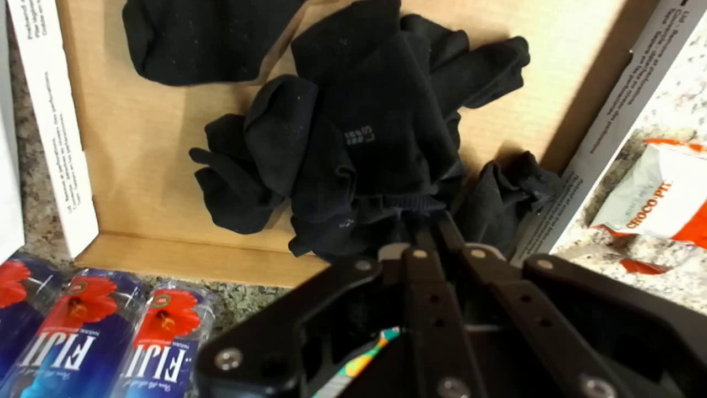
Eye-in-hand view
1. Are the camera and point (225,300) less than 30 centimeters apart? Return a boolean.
False
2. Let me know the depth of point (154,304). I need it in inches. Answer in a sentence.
In camera coordinates, point (154,304) has a depth of 14.4 inches.
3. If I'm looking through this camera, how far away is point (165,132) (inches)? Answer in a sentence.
From the lens, point (165,132) is about 12.1 inches away.
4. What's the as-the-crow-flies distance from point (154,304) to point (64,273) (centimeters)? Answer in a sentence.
A string stretched from point (154,304) to point (64,273) would measure 9.1 centimeters.
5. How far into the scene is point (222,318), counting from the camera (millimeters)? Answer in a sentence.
The camera sees point (222,318) at a depth of 432 millimeters.
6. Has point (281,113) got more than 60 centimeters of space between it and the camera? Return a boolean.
False
